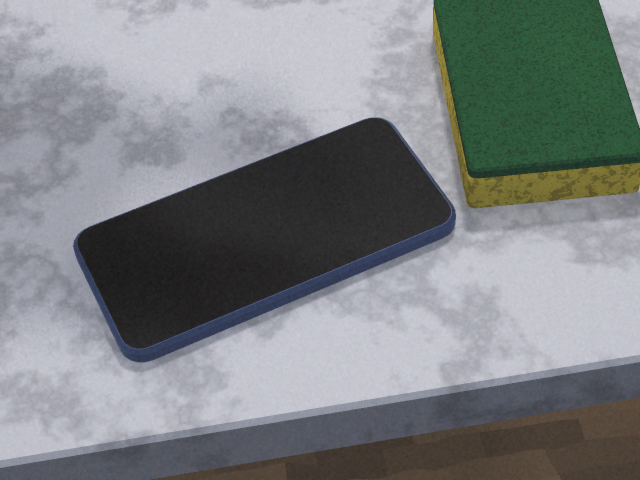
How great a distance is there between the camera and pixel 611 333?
51.8 centimetres

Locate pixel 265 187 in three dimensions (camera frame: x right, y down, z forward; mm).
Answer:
(-23, -22, 563)

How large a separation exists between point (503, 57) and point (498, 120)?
0.123ft

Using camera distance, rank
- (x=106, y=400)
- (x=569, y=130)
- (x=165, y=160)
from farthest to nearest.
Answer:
(x=165, y=160) → (x=569, y=130) → (x=106, y=400)

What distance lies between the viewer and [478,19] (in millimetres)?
595

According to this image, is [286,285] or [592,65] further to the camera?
[592,65]

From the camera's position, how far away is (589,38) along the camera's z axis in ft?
1.916

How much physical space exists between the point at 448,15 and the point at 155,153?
0.467 ft

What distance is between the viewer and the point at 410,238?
0.542 metres

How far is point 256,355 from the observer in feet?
1.708

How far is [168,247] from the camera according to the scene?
546 mm

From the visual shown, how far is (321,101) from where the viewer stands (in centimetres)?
60.5

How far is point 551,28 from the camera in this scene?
58.9 centimetres

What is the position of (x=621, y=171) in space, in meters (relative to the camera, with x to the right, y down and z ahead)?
(0.122, -0.028, 0.548)

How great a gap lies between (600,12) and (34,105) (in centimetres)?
25.6

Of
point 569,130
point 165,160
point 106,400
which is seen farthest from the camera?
point 165,160

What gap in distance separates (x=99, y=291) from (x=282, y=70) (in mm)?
147

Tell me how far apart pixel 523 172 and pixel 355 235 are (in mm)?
72

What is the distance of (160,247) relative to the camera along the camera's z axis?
0.546 m

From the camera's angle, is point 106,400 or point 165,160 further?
point 165,160

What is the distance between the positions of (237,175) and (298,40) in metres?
0.094

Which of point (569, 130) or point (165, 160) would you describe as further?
point (165, 160)

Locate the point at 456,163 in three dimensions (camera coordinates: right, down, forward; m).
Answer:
(0.058, -0.033, 0.577)
